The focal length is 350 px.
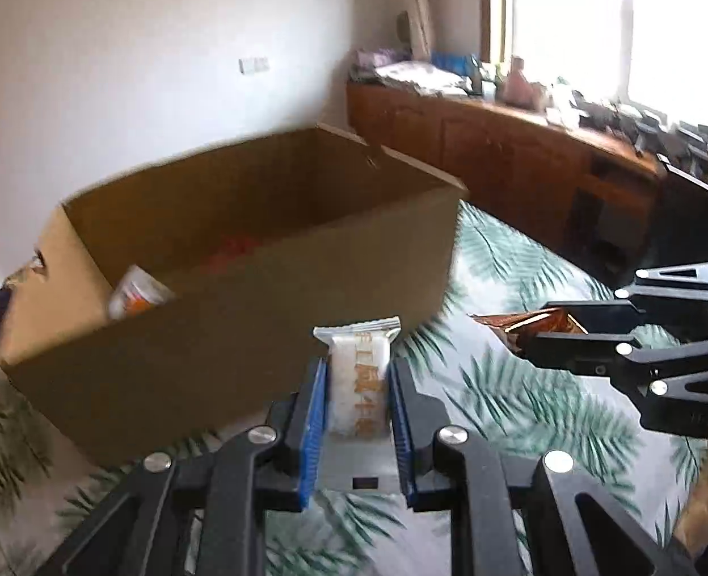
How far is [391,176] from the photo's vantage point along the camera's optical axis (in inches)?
11.32

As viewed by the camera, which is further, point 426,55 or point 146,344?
point 426,55

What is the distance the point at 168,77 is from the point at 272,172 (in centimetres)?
167.2

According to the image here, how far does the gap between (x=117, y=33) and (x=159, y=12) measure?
0.790 feet

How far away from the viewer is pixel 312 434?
8.6 cm

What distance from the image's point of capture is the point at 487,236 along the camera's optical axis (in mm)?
411

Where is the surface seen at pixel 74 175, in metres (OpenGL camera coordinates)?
(-1.520, 0.594, -1.361)

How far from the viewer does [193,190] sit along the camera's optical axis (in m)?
0.339

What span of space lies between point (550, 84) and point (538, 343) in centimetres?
164.1

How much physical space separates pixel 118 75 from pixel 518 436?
205.6cm

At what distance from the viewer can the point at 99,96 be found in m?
1.232

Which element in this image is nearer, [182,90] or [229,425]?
[229,425]

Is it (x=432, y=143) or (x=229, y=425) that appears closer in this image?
(x=229, y=425)

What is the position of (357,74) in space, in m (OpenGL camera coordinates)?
(0.014, 1.333, -1.888)

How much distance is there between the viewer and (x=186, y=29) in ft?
4.260

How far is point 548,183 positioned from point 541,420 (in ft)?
4.010

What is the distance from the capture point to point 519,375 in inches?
9.84

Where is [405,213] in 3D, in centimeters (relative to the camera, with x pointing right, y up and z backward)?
(3.1, 4.4, -20.3)

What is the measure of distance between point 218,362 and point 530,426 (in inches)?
8.39

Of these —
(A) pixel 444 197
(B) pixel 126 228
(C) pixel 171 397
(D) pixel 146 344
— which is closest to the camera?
(D) pixel 146 344

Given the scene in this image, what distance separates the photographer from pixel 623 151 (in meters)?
0.874

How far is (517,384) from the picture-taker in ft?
0.799

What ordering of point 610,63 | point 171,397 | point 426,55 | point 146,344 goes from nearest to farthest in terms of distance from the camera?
point 146,344 < point 171,397 < point 610,63 < point 426,55
